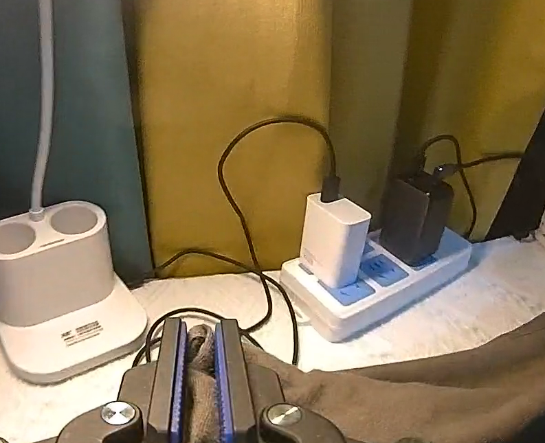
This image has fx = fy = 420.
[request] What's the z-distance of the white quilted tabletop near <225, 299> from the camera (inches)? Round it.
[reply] 13 in
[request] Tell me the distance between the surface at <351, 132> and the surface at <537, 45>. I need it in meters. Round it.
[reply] 0.18 m
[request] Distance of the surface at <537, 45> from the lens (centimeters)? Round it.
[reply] 28 cm
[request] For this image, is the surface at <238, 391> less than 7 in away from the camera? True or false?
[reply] True
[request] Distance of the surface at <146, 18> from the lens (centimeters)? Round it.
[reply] 22 cm
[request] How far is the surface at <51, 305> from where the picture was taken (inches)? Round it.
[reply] 10 in
